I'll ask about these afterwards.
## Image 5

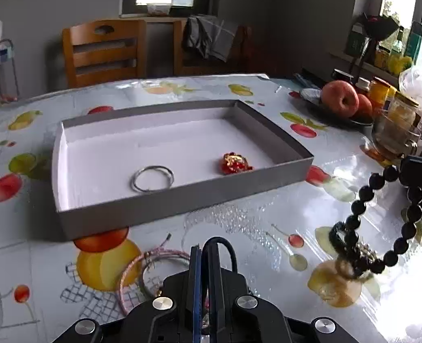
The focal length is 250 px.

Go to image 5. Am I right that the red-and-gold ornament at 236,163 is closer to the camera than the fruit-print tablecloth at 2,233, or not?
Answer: No.
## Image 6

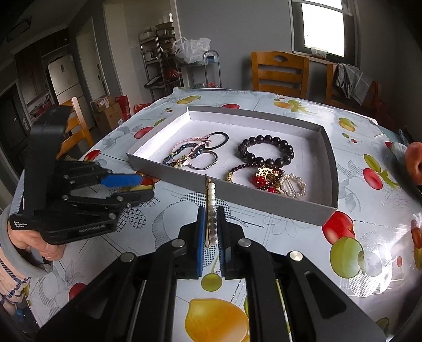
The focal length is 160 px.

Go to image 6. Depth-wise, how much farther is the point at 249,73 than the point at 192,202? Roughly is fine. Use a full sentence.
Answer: Along the optical axis, the point at 249,73 is offset behind the point at 192,202 by 0.88 m.
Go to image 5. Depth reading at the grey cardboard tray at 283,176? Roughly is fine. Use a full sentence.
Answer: The depth at the grey cardboard tray at 283,176 is 0.28 m.
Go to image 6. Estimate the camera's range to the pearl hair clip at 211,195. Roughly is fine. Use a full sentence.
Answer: The pearl hair clip at 211,195 sits 0.14 m from the camera.
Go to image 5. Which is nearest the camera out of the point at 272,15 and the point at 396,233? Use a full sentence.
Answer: Between the point at 272,15 and the point at 396,233, the lens is nearest to the point at 396,233.
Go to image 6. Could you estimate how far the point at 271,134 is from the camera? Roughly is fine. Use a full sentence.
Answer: The z-distance from the camera to the point at 271,134 is 0.29 m.
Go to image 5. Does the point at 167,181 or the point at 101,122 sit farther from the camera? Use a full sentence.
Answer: Comparing the point at 167,181 with the point at 101,122, the object at greater depth is the point at 101,122.
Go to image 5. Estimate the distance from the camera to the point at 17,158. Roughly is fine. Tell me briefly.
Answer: The depth at the point at 17,158 is 0.28 m.
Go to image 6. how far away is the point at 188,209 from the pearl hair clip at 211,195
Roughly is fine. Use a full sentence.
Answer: distance from the pearl hair clip at 211,195 to the point at 188,209 is roughly 0.07 m
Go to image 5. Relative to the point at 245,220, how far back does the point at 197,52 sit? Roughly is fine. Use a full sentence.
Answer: The extra depth of the point at 197,52 over the point at 245,220 is 0.91 m.
